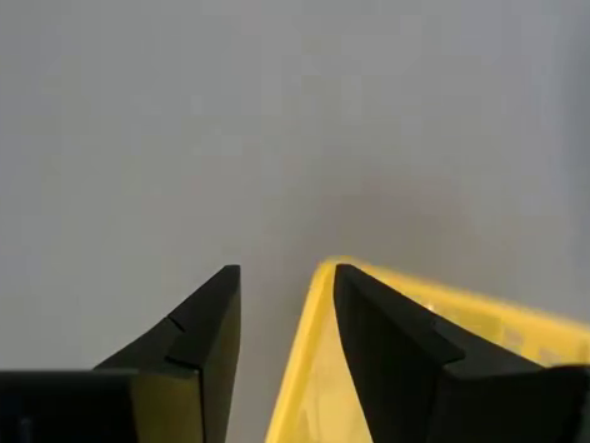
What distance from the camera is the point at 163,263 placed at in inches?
8.95

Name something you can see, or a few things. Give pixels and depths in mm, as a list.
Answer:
- yellow basket (330, 386): 224 mm

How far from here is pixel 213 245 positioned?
0.225m

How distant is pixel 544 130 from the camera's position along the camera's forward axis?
209mm

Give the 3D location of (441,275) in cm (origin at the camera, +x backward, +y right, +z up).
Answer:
(-21.9, 7.6, -2.8)

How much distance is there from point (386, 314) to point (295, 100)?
0.159 meters

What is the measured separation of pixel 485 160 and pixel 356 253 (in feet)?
0.260

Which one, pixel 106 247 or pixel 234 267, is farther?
pixel 106 247

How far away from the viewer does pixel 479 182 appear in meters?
0.213

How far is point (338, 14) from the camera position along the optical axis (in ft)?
0.684

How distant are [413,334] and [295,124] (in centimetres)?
16.2

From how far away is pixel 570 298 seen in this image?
0.711 ft

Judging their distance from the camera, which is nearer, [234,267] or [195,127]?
[234,267]

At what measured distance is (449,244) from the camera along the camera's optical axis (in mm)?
217

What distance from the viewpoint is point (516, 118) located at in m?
0.209

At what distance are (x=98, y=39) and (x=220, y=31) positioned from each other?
0.071 meters

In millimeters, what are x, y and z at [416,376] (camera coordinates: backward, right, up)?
(-68, 20, -25)
